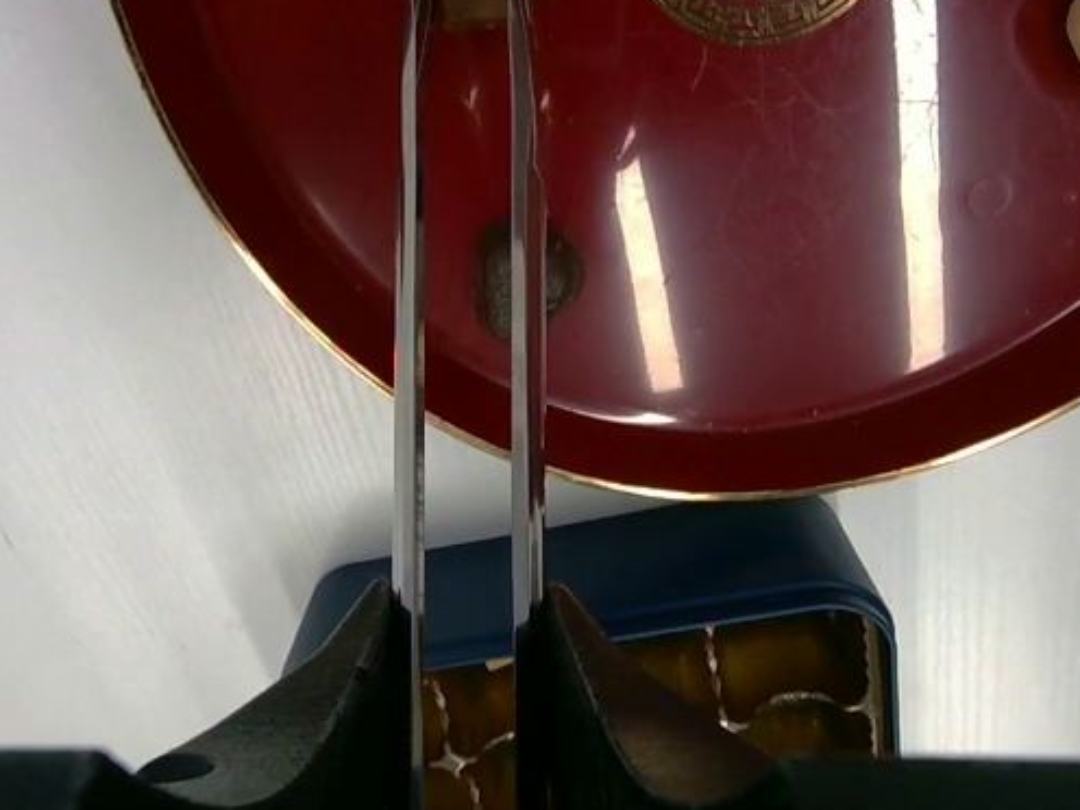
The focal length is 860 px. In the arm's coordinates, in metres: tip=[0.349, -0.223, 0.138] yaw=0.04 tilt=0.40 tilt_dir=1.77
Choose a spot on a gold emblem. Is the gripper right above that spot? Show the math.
Gold emblem: pixel (743, 7)
Spot straight below the gripper: (497, 379)
Gap right in the picture ≈ 0.058 m
Gap up in the picture ≈ 0.096 m
Picture right, in the arm's axes = (cos(yaw), sin(yaw)) = (cos(0.04), sin(0.04)) = (0.999, 0.040)
Picture up, in the arm's axes = (-sin(yaw), cos(yaw)) = (-0.040, 0.999)
Move = gap right × picture right + gap up × picture up = 0.058 × (0.999, 0.040) + 0.096 × (-0.040, 0.999) = (0.054, 0.098) m
Target = tip + move = (0.349, -0.223) + (0.054, 0.098) = (0.403, -0.125) m
Length of the move = √(0.054² + 0.098²) = 0.112 m
Lined up (within 0.02 m)? 0.112 ≥ 0.02, so no
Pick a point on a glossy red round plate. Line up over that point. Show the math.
Glossy red round plate: pixel (865, 231)
Spot straight below the gripper: (497, 379)
Gap right in the picture ≈ 0.097 m
Gap up in the picture ≈ 0.043 m
Picture right, in the arm's axes = (cos(yaw), sin(yaw)) = (cos(0.04), sin(0.04)) = (0.999, 0.040)
Picture up, in the arm's axes = (-sin(yaw), cos(yaw)) = (-0.040, 0.999)
Move = gap right × picture right + gap up × picture up = 0.097 × (0.999, 0.040) + 0.043 × (-0.040, 0.999) = (0.095, 0.047) m
Target = tip + move = (0.349, -0.223) + (0.095, 0.047) = (0.444, -0.176) m
Length of the move = √(0.095² + 0.047²) = 0.106 m
Lined up to begin with (within 0.02 m)? 0.106 ≥ 0.02, so no
